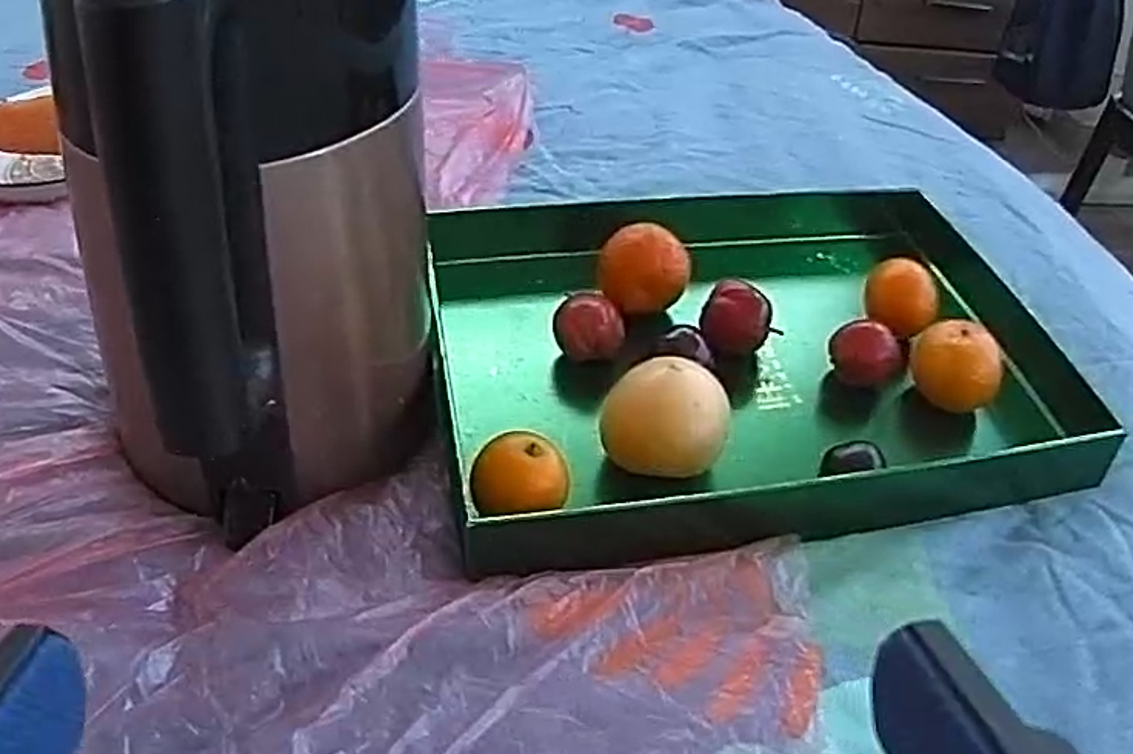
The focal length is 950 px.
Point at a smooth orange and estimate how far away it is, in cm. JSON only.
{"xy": [953, 360], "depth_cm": 39.2}
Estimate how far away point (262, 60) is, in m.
0.26
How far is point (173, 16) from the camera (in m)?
0.20
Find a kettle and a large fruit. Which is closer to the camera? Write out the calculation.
Kettle: pixel (304, 42), depth ≈ 26.5 cm
Large fruit: pixel (662, 416), depth ≈ 36.3 cm
Compare the depths: 26.5 < 36.3
Closer to the camera: kettle
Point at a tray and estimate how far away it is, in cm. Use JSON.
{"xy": [501, 271], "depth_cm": 49.6}
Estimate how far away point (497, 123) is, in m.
0.61
